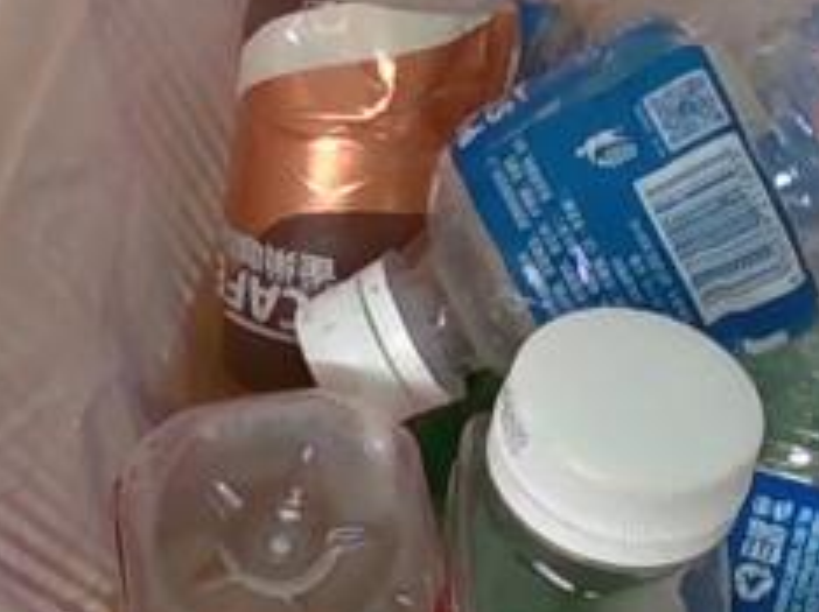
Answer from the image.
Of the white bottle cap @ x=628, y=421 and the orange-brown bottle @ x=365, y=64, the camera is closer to the white bottle cap.
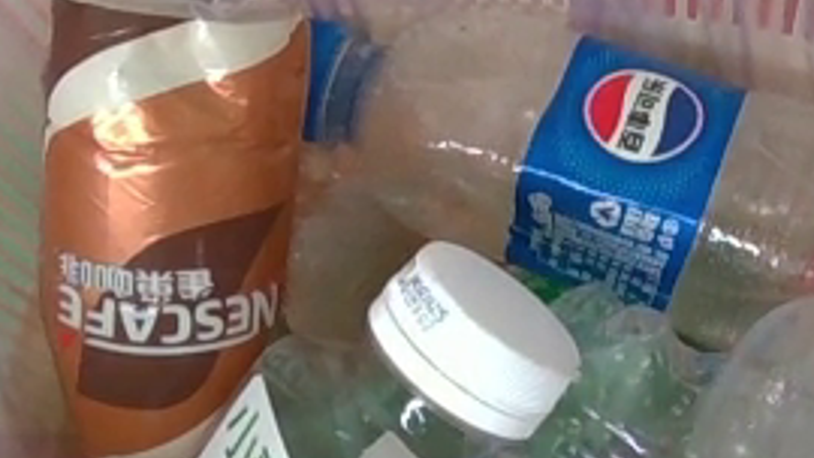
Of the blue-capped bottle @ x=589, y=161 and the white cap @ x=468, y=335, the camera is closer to the white cap.
